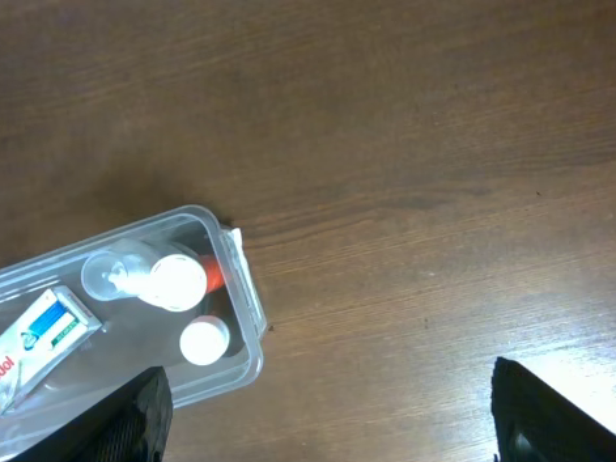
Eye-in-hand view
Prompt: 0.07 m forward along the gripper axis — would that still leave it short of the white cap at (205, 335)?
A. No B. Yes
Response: B

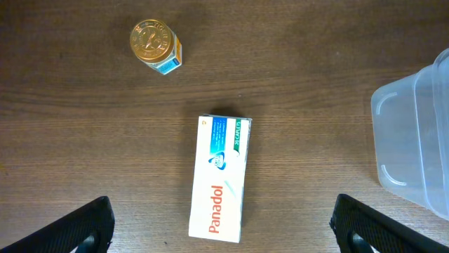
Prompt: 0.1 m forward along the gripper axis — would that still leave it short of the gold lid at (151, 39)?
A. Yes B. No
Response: A

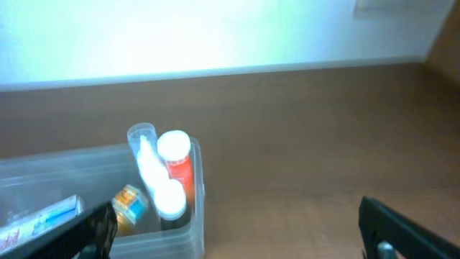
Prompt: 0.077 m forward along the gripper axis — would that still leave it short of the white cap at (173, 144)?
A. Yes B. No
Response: A

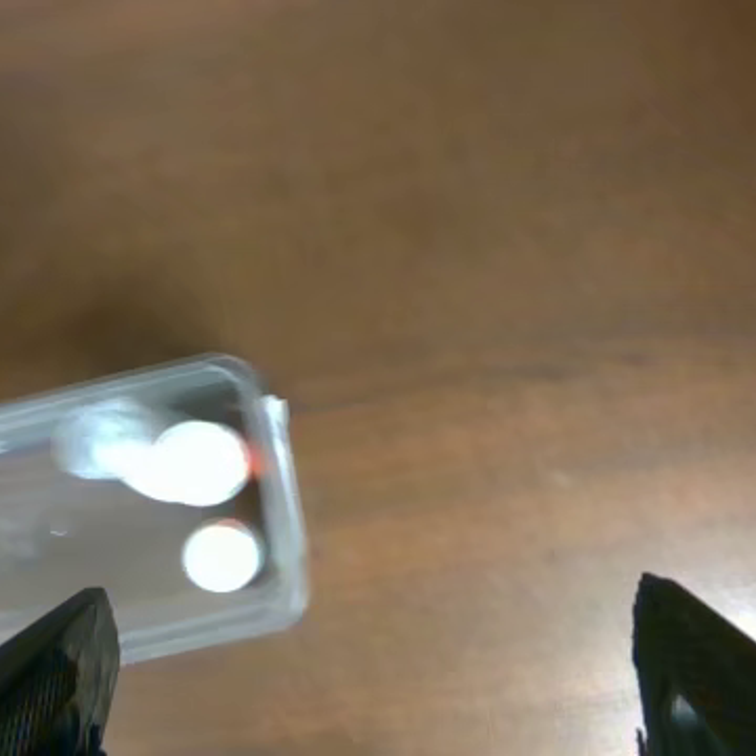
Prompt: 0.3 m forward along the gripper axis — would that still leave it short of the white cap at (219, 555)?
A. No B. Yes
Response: A

